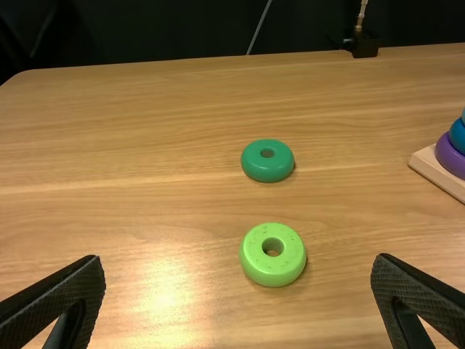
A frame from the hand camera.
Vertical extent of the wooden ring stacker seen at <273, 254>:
0.8 inches.
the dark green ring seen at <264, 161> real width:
2.2 inches.
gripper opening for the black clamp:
2.6 inches.
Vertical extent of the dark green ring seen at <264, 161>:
0.8 inches.
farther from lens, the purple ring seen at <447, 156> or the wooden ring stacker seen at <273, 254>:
The purple ring.
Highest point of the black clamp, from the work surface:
1.3 inches.
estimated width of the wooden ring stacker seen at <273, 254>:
2.0 inches.
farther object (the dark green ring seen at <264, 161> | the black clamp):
The black clamp.
